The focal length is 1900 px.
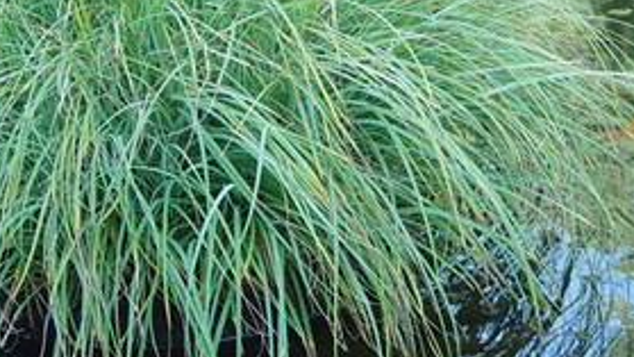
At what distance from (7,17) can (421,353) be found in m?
1.12

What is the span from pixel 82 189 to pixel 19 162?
0.16m

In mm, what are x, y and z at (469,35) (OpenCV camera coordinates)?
(311, -293, 3891)

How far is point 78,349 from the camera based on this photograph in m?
3.78

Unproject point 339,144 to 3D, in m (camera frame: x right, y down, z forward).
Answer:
(0.04, -0.07, 3.63)

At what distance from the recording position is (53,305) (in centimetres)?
360

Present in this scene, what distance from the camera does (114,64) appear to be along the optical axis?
3738 millimetres

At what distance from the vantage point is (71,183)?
11.9 feet

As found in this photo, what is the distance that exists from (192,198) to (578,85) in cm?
94

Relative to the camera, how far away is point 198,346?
3.50 metres

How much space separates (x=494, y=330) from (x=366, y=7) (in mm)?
776

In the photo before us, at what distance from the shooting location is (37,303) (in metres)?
3.92

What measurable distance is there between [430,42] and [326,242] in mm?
515

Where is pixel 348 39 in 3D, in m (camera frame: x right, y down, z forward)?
(0.06, -0.27, 3.70)

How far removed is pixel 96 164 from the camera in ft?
11.8

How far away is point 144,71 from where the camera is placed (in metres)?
3.73

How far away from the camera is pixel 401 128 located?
373 centimetres

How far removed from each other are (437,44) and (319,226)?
0.46 metres
